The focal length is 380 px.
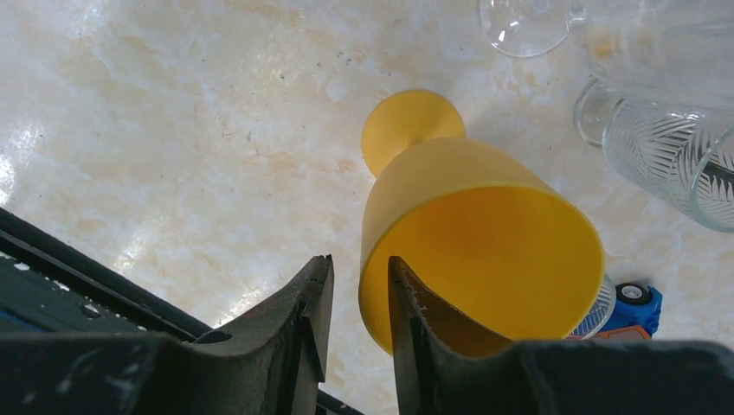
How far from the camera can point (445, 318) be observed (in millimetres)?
84

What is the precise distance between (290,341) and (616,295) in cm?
35.8

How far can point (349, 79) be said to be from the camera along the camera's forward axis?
250 mm

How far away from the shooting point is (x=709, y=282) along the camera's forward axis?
345 millimetres

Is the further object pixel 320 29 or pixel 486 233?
pixel 320 29

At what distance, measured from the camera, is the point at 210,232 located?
30.3 centimetres

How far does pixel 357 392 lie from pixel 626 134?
13.67 inches

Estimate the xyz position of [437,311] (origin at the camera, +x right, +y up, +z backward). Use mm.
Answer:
(17, -24, -89)

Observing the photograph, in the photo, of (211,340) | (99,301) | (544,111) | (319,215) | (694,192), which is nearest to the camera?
(211,340)

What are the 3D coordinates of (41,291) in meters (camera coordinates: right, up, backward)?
(-0.285, -0.071, -0.323)

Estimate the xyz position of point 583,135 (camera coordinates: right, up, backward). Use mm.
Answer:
(160, 55, -273)

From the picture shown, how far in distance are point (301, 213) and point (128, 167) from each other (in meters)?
0.132

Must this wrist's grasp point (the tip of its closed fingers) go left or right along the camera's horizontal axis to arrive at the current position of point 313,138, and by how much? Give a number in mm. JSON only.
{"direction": "left", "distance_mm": 34}

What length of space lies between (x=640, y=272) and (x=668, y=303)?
5.7cm

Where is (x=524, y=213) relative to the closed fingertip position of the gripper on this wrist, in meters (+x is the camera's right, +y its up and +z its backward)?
(0.073, 0.019, -0.015)

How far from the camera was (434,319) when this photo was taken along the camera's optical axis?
84 mm

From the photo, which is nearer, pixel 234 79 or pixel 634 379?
pixel 634 379

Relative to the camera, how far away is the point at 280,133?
26.7 cm

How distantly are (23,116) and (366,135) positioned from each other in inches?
9.34

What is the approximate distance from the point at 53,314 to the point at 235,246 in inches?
7.36

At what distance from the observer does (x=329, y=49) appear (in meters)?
0.241

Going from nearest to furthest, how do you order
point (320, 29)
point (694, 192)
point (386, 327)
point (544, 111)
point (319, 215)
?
point (386, 327), point (694, 192), point (320, 29), point (544, 111), point (319, 215)

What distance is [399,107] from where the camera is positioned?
258 millimetres

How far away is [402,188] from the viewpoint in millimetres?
131

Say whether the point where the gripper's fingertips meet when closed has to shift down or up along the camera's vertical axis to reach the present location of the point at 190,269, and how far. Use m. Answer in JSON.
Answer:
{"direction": "down", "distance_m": 0.031}

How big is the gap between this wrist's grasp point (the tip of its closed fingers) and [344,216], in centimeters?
15.2

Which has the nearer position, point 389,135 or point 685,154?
point 685,154
